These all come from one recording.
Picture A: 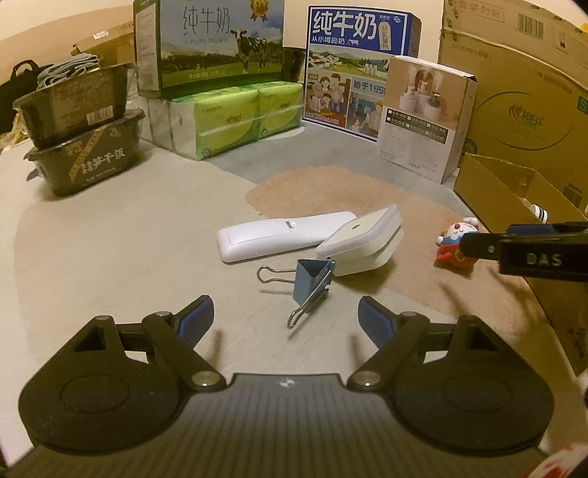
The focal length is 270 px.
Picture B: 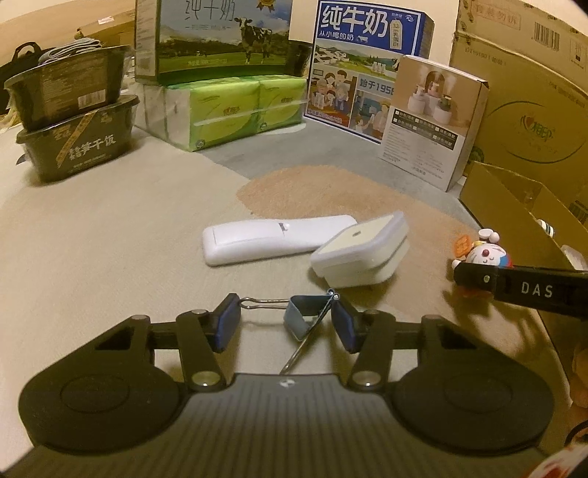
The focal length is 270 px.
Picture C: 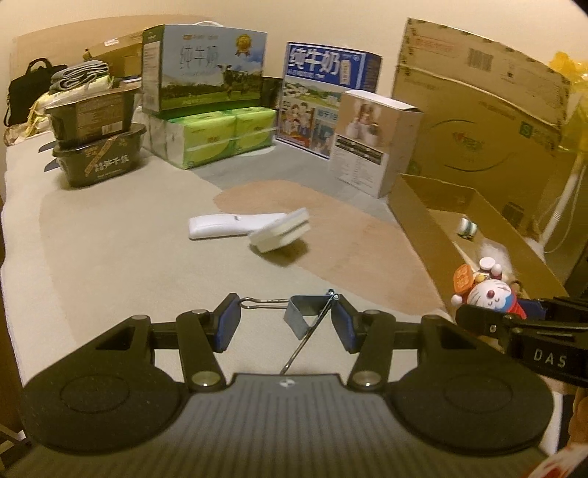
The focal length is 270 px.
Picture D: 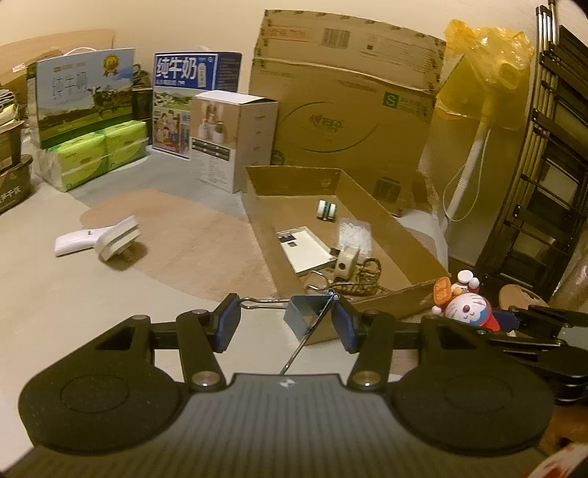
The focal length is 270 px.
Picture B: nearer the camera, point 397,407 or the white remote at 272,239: point 397,407
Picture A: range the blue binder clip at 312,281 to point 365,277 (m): 0.070
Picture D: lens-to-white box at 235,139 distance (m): 0.478
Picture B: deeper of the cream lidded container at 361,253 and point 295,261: point 295,261
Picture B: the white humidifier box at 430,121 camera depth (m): 0.338
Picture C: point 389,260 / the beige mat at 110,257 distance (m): 0.371
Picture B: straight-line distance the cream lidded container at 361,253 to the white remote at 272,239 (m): 0.079
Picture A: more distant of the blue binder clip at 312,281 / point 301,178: point 301,178
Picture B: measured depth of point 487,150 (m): 0.392
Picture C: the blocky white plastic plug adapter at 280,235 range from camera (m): 0.304
